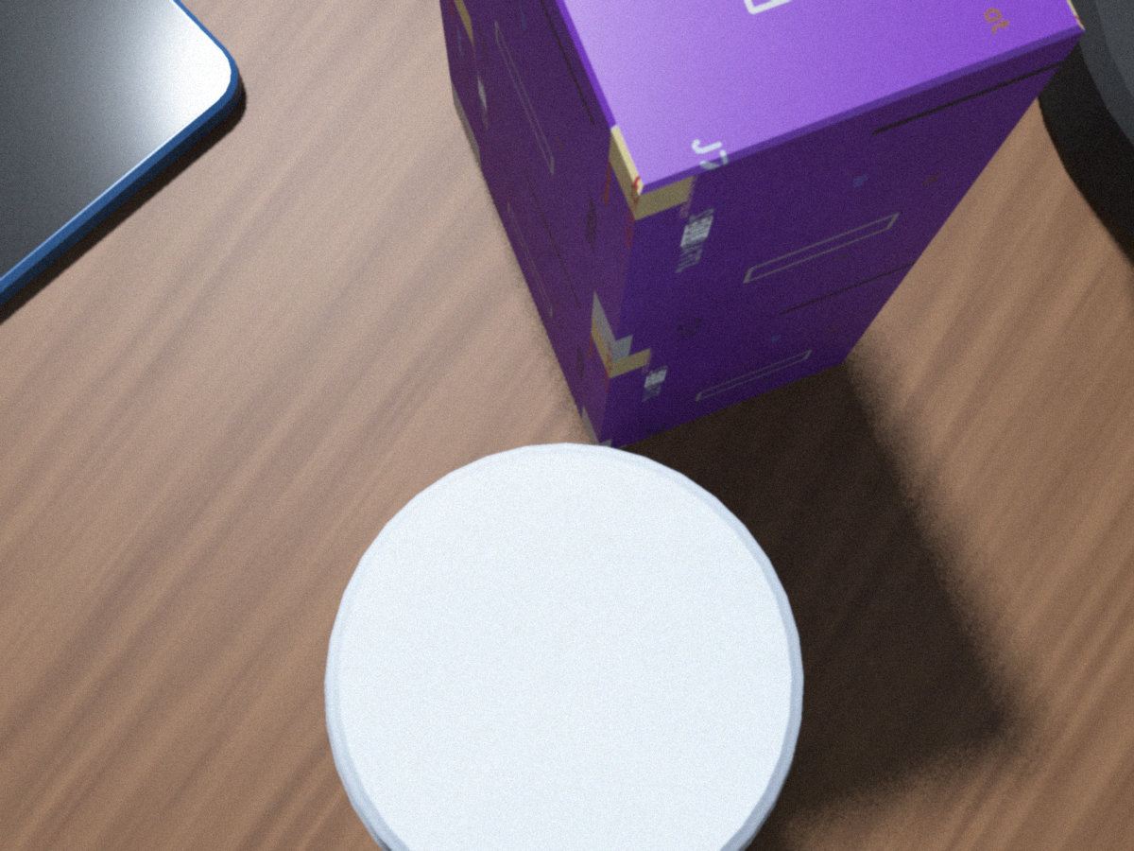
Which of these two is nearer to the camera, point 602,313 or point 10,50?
point 602,313

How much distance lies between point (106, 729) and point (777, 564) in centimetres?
15.0

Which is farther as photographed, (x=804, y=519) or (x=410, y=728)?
(x=804, y=519)

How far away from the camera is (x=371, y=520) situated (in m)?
0.341

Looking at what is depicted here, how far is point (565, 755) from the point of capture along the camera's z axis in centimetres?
20.5

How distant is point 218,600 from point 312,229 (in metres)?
0.088

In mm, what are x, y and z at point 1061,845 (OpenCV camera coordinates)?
(106, 90, 328)

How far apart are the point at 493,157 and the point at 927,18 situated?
5.71 inches

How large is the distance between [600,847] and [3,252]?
216 mm

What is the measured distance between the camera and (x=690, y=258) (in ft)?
0.726

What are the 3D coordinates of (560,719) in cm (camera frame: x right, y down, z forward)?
(-0.1, 3.9, 20.6)

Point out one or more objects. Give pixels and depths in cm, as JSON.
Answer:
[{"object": "jar", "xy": [564, 664], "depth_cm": 20.7}]

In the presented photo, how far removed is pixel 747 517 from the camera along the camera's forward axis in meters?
0.343

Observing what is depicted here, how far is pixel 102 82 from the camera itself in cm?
35.4

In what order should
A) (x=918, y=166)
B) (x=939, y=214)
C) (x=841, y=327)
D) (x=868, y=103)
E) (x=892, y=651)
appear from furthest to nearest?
(x=892, y=651)
(x=841, y=327)
(x=939, y=214)
(x=918, y=166)
(x=868, y=103)

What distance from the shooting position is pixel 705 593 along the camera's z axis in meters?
0.210

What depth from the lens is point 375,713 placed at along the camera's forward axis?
0.206 metres

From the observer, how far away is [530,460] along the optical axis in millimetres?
213
